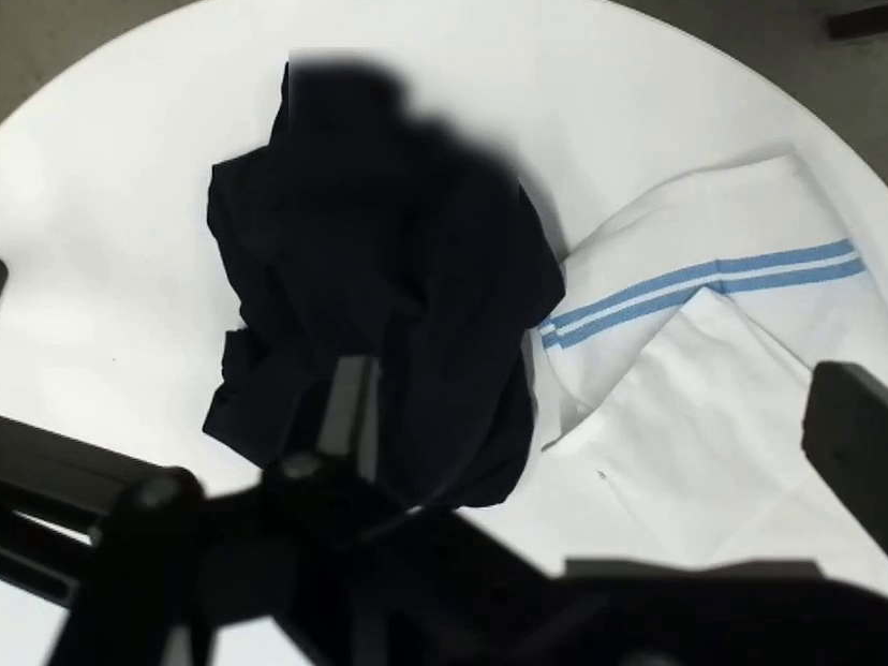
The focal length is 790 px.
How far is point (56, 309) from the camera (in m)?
0.627
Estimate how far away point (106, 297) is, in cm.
61.9
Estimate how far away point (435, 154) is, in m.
0.539
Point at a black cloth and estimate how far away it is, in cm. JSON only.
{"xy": [379, 234], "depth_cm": 49.5}
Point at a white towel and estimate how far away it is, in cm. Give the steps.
Location: (731, 231)
Opposite edges: (560, 304), (869, 274)
Span in the image = √((869 - 560)² + (304 - 274)²) = 310 px
Actual span ≈ 20.7 cm
Distance from the camera = focal length · actual span / span in the image = 790 · 20.7 / 310 = 52.8 cm
